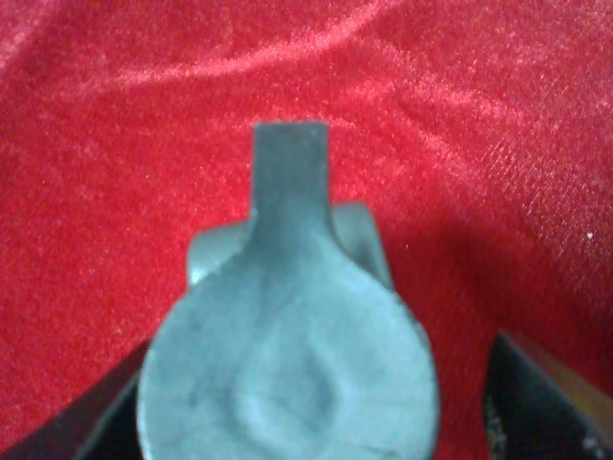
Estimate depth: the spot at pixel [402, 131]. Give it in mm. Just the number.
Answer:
215
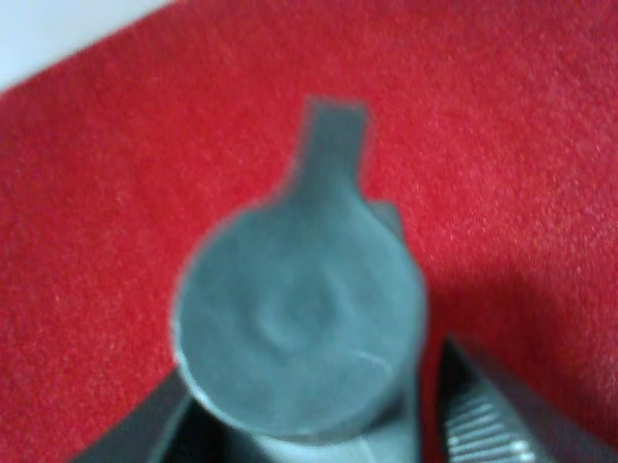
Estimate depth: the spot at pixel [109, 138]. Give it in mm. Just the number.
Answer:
261
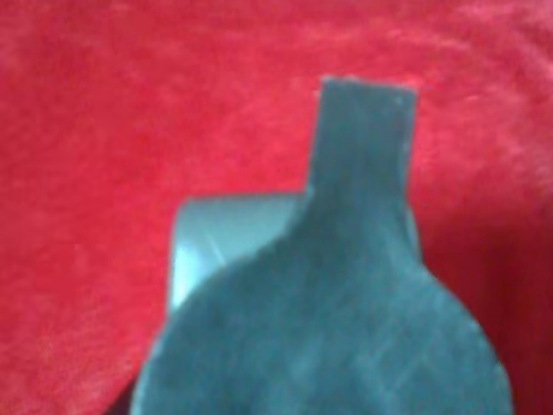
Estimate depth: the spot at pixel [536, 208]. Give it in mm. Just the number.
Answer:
238
